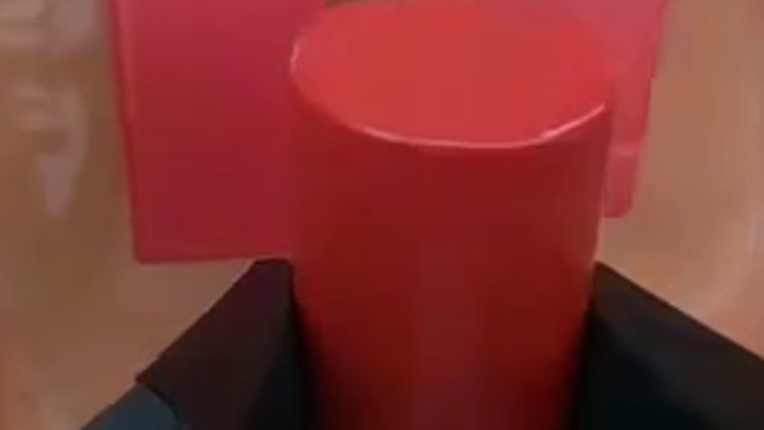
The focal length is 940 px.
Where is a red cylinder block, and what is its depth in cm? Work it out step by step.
Position in the image: (451, 91)
Endpoints: (303, 316), (582, 316)
Apparent span = 582 - 303 = 279 px
Real span ≈ 2.5 cm
Depth = focal length × real span / apparent span = 940 × 2.5 / 279 = 8.4 cm
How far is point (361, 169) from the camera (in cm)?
7.5
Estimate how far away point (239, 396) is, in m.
0.071
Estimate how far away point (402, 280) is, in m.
0.077
